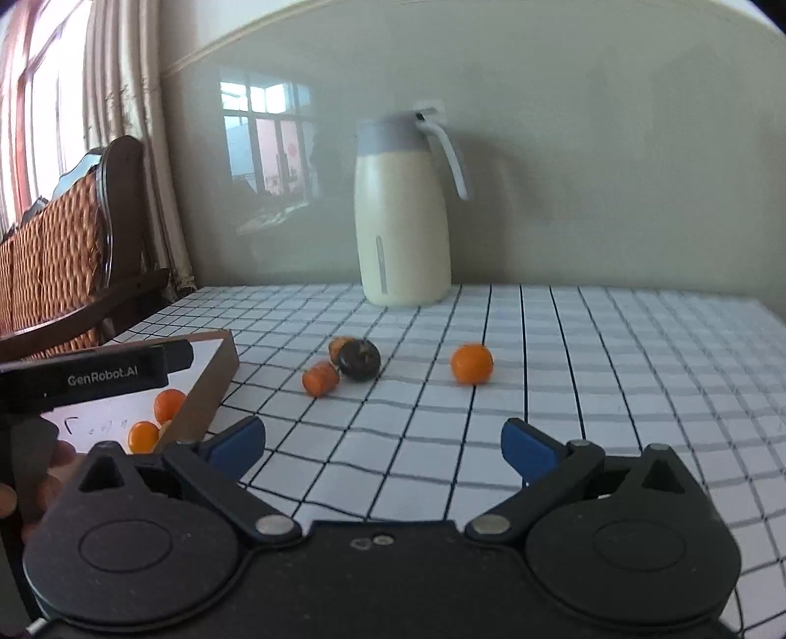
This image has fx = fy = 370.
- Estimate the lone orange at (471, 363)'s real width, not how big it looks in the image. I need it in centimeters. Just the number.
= 3.9
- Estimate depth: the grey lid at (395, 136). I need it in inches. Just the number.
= 16.5
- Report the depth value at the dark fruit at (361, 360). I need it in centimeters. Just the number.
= 34.3
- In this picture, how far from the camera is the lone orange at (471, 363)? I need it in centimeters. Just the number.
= 31.5
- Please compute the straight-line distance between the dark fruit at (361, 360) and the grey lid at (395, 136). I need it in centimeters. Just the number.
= 28.9
